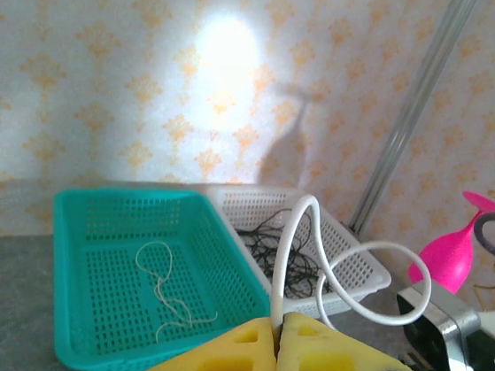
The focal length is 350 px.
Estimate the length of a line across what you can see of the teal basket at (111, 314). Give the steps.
Real size ≈ 26.5 cm
Opposite edges: (54, 289), (262, 289)
Size in the image = 262 − 54 = 208 px
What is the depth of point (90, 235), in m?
0.626
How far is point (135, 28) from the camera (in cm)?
54.1
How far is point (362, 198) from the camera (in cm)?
100.7
